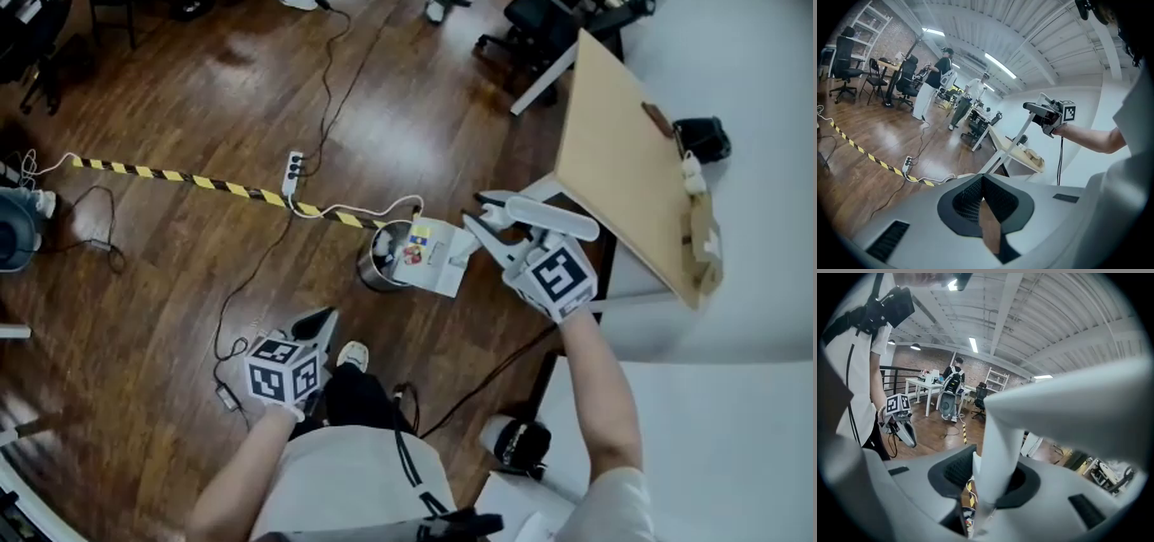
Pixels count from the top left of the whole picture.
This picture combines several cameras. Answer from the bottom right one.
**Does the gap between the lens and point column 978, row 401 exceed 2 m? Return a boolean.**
True

